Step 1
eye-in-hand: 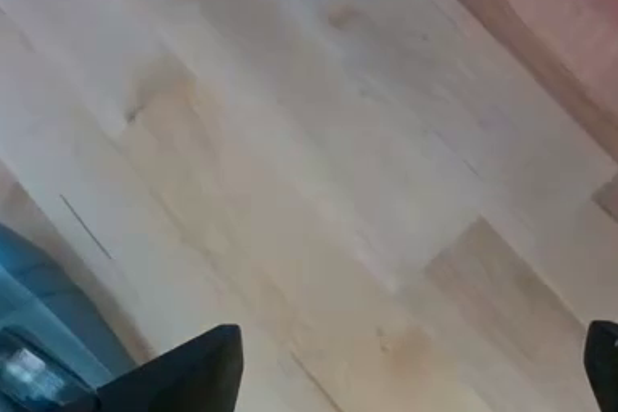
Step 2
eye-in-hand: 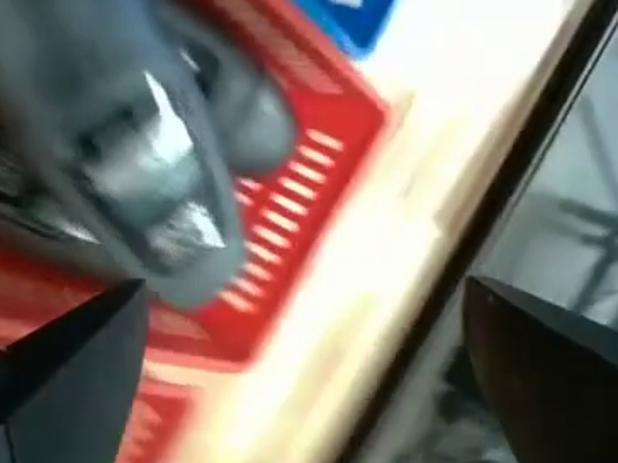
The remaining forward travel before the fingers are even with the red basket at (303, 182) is 108 millimeters.
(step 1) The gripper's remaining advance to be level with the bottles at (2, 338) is 65 millimeters.
